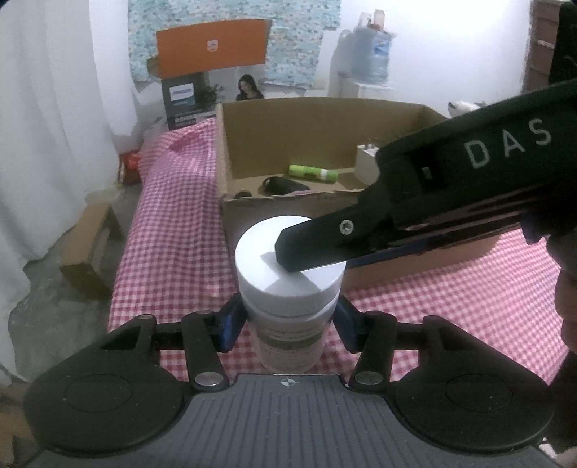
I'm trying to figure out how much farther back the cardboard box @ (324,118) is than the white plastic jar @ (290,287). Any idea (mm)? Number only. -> 231
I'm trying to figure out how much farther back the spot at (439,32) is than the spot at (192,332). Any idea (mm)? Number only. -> 1298
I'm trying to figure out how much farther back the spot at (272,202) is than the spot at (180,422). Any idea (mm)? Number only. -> 101
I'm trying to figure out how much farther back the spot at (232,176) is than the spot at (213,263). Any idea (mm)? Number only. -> 102
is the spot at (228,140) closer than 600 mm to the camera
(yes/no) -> Yes
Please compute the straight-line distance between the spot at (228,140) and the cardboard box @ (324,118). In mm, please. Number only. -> 129
